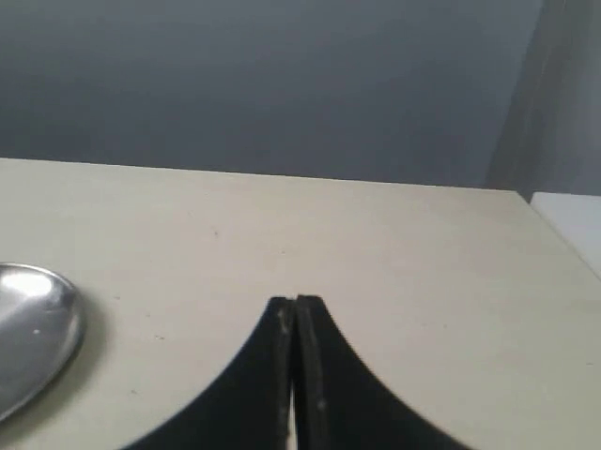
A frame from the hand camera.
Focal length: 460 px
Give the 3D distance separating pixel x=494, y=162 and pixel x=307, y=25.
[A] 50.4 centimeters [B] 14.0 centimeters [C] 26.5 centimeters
[A]
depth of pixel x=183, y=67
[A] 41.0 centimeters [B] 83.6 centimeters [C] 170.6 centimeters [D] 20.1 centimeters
[B]
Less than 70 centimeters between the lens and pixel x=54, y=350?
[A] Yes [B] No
[A]
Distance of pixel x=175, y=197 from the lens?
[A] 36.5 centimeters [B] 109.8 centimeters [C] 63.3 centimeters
[C]
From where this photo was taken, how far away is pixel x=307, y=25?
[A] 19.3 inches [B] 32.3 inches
[B]
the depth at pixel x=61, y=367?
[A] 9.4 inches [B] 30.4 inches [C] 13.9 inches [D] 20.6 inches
[C]
